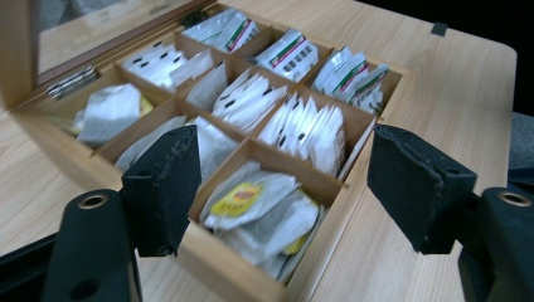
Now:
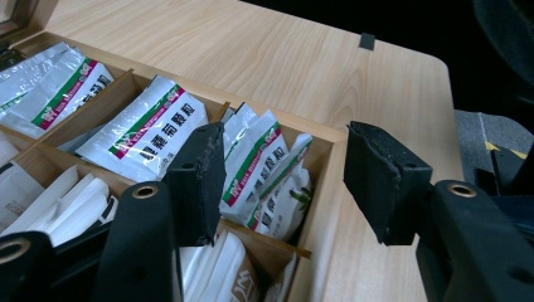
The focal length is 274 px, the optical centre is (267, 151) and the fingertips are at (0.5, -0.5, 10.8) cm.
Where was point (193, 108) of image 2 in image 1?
[311, 49]
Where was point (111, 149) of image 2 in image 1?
[269, 62]
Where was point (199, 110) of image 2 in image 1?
[314, 51]
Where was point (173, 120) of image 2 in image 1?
[300, 53]
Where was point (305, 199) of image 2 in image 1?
[378, 110]
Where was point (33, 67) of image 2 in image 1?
[217, 20]
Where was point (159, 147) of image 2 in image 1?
[292, 67]
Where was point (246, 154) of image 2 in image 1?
[345, 74]
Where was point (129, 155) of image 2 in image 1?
[277, 67]
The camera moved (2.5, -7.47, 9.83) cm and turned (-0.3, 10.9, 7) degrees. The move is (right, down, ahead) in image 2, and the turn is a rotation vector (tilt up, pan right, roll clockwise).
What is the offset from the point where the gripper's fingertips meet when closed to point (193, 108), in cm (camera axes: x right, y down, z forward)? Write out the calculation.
In image 1: (311, 49)
Lens distortion: small
With the camera's turn undone = (311, 49) rotated by (0.3, -10.9, -7) degrees = (246, 47)
Parallax in y = 47 - 108 = -61 px
Pixels from centre = 47 - 151 = -104 px
Depth = (focal length · move down - pixels from centre · move ahead) / parallax = (274 · (-7.47) - (-104) · 9.83) / (-61) = (-2046.78 - (-1022.32)) / (-61) = -1024.46 / (-61) = 16.8 cm
Right of the camera = (x - centre x) · depth / focal length = (193 - 267) · 16.8 / 274 = -4.5 cm
Down from the camera = (y - centre y) · depth / focal length = (108 - 151) · 16.8 / 274 = -2.6 cm
Offset = (right, down, depth) - fingertips = (-4.5, -2.6, 16.8) - (0.5, -0.5, 10.8) = (-5.0, -2.1, 6.0) cm
Between the fingers? no
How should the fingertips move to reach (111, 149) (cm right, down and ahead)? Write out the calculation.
In image 1: (269, 62)
Lens distortion: small
With the camera's turn undone = (269, 62) rotated by (0.3, -10.9, -7) degrees = (205, 62)
Parallax in x = 205 - 111 = 94 px
Pixels from centre = 205 - 267 = -62 px
Depth = (focal length · move right - pixels from centre · move ahead) / parallax = (274 · 2.5 - (-62) · 9.83) / 94 = (685 - (-609.46)) / 94 = 1294.46 / 94 = 13.8 cm
Right of the camera = (x - centre x) · depth / focal length = (111 - 267) · 13.8 / 274 = -7.9 cm
Down from the camera = (y - centre y) · depth / focal length = (149 - 151) · 13.8 / 274 = -0.1 cm
Offset = (right, down, depth) - fingertips = (-7.9, -0.1, 13.8) - (0.5, -0.5, 10.8) = (-8.4, 0.4, 3.0) cm
Between the fingers? no
